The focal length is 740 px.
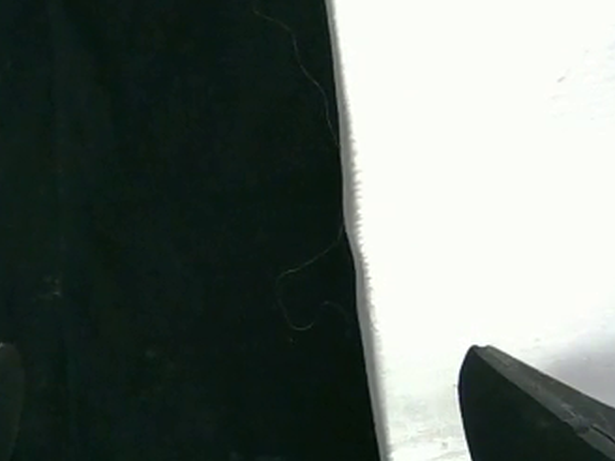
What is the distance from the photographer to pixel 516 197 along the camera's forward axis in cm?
21.1

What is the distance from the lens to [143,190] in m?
0.254

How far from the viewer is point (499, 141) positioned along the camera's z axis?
0.214 metres

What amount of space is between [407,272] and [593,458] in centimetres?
13.0

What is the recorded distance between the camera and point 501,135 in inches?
8.40

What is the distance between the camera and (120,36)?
0.854ft

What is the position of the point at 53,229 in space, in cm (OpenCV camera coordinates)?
(-9.5, 0.0, 26.8)

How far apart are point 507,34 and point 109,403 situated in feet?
0.581

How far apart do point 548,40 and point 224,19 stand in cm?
10.1

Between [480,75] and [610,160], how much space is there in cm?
4.2

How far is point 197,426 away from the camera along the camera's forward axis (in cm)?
24.3

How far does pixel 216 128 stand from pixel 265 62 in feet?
0.087

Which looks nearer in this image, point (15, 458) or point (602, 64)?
point (602, 64)

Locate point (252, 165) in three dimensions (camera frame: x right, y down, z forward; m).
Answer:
(-0.018, -0.021, 0.239)

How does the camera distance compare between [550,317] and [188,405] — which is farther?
[188,405]

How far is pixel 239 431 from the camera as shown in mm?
238

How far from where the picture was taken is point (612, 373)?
0.657ft

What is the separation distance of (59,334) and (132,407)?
0.133 feet

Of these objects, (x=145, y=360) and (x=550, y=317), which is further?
(x=145, y=360)

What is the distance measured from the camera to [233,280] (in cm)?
24.0

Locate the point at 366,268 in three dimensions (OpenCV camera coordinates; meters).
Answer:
(0.017, 0.012, 0.226)
